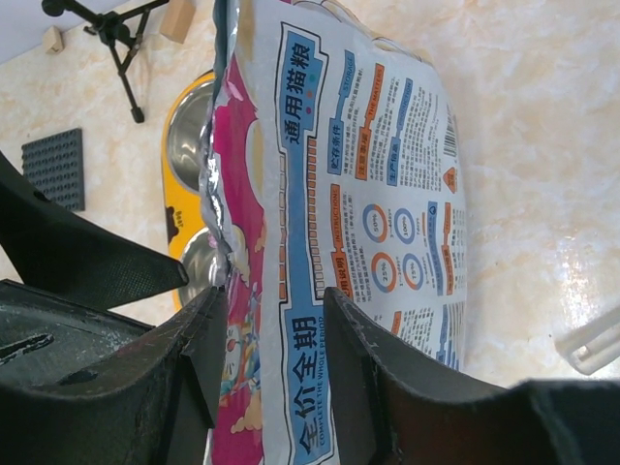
(1) From where this photo was taken, how far away is the spot at pixel 543,266, in millimetres? Digits only.
Solution: 403
(2) Which is the more faraway one, the spot at pixel 170,303 or the spot at pixel 212,301?
Solution: spot at pixel 170,303
(3) Checking: how far is the spot at pixel 280,120 from my camera right now, in millimetres? Digits only.
Solution: 201
(4) the spot at pixel 434,139 vs the spot at pixel 327,79, which is further away
Solution: spot at pixel 434,139
(5) How far into the scene is the spot at pixel 43,183, counting from the camera, in millimetres? Digits only.
Solution: 635
(6) dist the spot at pixel 212,301 to the spot at pixel 543,266, in millimetres? Digits only.
Solution: 374
